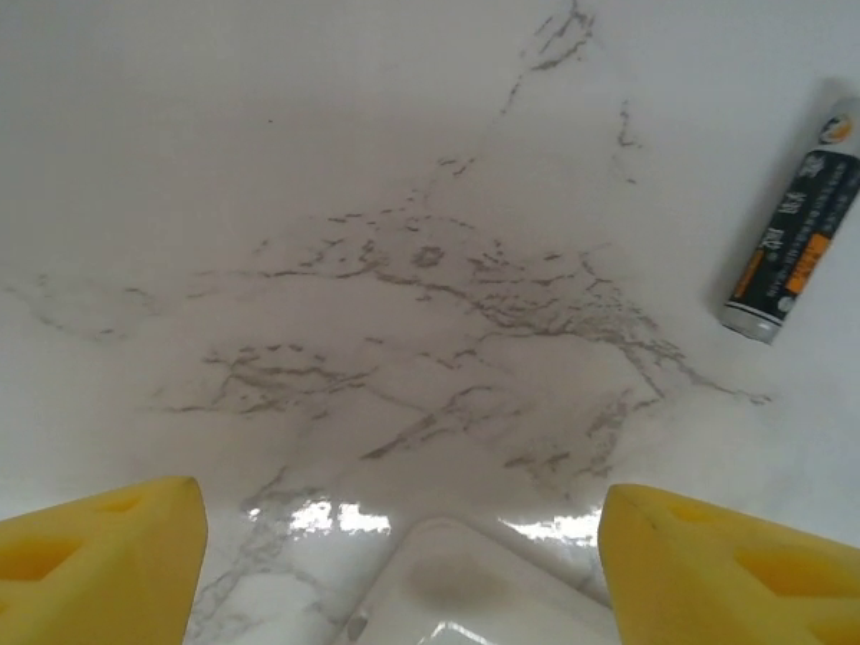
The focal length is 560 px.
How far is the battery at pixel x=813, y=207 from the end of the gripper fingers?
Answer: Approximately 0.086 metres
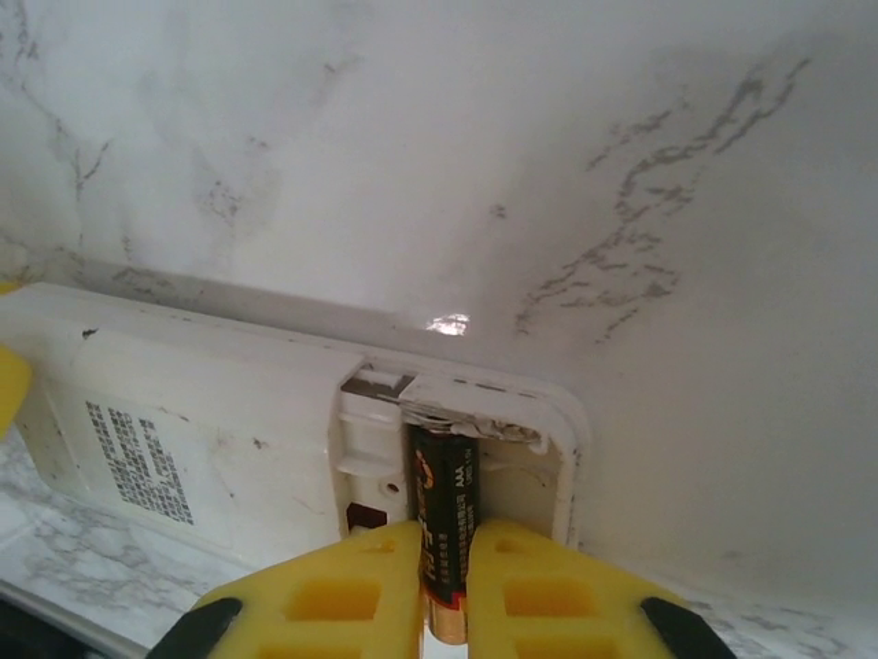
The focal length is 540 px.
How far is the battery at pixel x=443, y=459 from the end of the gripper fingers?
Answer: Approximately 0.024 metres
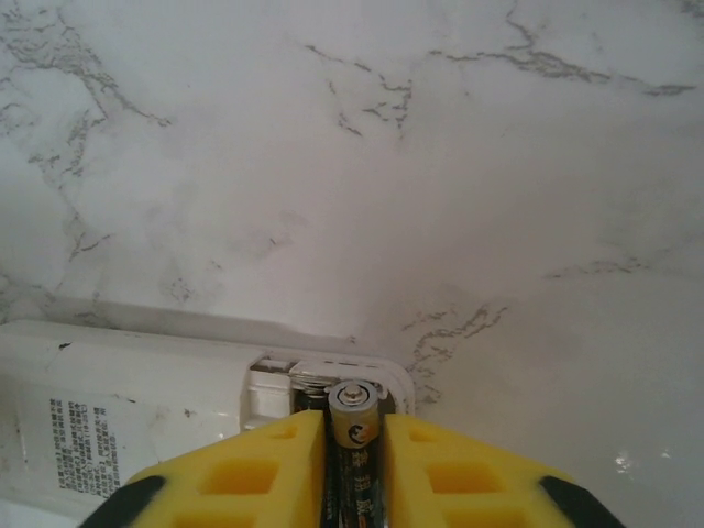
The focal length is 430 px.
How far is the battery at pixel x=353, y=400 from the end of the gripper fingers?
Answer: Approximately 0.012 metres
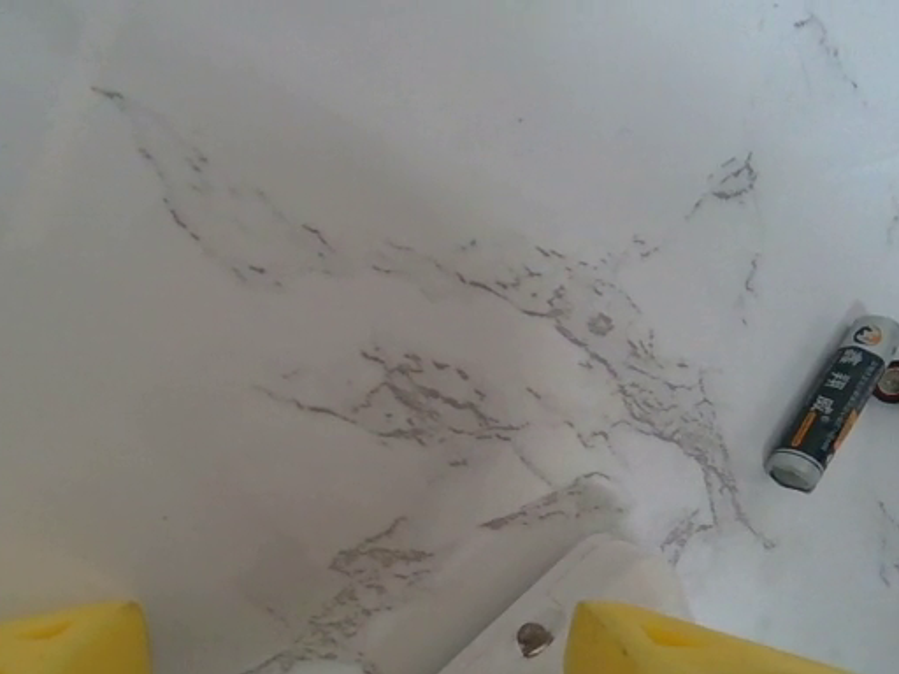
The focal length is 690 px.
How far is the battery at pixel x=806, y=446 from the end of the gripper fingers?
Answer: Approximately 0.106 metres
